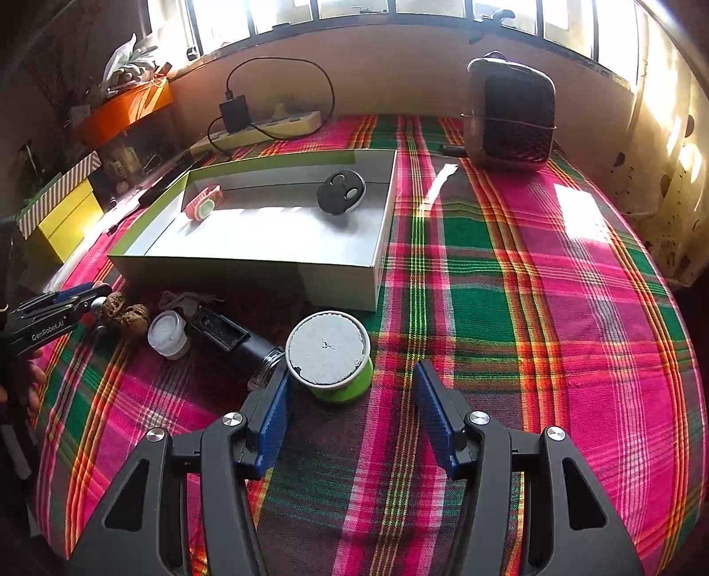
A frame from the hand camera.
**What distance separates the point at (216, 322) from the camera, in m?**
roughly 0.132m

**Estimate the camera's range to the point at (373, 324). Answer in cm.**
roughly 14.6cm

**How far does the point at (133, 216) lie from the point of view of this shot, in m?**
roughly 0.296m

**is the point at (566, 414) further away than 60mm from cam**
yes

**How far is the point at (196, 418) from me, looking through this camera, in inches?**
roughly 4.7in

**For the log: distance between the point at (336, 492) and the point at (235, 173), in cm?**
roughly 29.3cm

